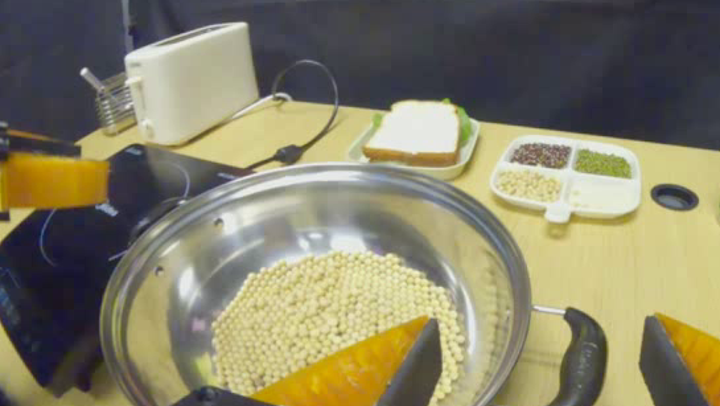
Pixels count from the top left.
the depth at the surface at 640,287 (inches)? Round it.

In this image, the depth of the surface at 640,287 is roughly 10 inches.

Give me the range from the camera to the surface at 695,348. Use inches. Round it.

The distance from the camera to the surface at 695,348 is 4 inches.

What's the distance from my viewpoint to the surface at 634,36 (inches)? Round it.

From the viewpoint of this photo, the surface at 634,36 is 19 inches away.

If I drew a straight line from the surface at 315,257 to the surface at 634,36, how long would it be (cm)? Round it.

The surface at 315,257 and the surface at 634,36 are 55 centimetres apart.

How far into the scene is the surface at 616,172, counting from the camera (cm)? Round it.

The camera is separated from the surface at 616,172 by 39 centimetres.

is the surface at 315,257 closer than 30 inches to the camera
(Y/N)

Y

